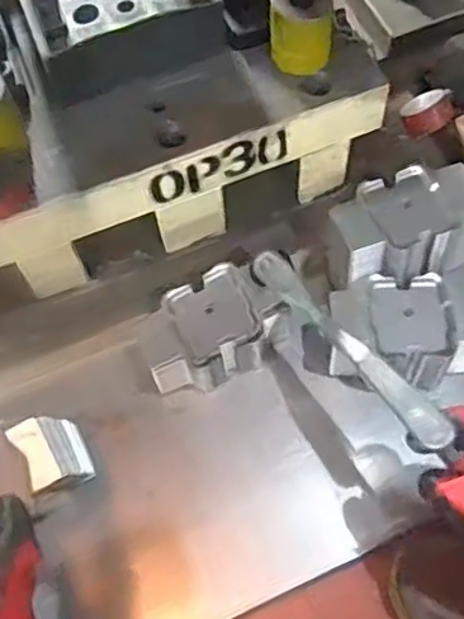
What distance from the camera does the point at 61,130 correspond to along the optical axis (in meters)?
0.47

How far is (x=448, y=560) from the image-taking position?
0.49 meters

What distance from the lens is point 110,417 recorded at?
1.767 ft

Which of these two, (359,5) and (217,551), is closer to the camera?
(217,551)

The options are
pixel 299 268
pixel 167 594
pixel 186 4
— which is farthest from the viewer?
pixel 299 268

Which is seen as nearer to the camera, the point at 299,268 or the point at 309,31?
the point at 309,31

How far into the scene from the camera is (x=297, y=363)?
0.54 metres

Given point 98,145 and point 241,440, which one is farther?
point 241,440

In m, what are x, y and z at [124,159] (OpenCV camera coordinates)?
(-0.068, -0.095, 0.461)

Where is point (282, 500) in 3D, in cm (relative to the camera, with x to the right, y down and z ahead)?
(3.4, 12.6, 51.1)

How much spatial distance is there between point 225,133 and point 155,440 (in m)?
0.22

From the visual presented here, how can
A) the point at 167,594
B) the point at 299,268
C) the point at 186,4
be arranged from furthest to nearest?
1. the point at 299,268
2. the point at 167,594
3. the point at 186,4

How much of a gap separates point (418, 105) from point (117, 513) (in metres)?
0.37

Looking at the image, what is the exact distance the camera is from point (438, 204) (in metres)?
0.49

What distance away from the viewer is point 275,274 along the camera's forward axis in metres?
0.47

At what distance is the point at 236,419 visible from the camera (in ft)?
1.74

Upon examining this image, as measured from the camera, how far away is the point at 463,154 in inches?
22.17

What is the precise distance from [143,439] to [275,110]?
0.24 meters

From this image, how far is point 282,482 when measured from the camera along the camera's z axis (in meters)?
0.52

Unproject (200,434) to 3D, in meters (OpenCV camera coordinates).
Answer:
(-0.021, 0.086, 0.527)

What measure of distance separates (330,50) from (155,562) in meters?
0.36

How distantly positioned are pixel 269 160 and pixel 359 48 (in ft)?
0.32

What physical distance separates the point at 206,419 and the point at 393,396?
0.564 ft
